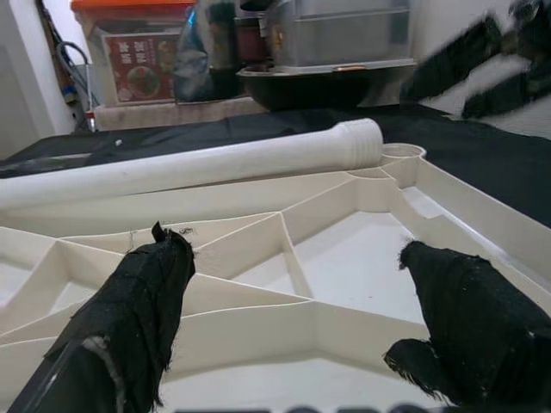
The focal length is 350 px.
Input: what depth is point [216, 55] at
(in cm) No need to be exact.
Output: About 105 cm.
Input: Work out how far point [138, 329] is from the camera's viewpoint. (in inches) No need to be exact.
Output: I'd estimate 3 in.
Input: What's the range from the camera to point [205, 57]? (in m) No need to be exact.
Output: Point [205, 57] sits about 1.03 m away.
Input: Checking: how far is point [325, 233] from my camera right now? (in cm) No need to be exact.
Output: Looks like 30 cm.
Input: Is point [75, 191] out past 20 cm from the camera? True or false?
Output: True.
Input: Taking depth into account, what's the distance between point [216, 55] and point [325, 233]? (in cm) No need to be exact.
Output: That's roughly 91 cm.
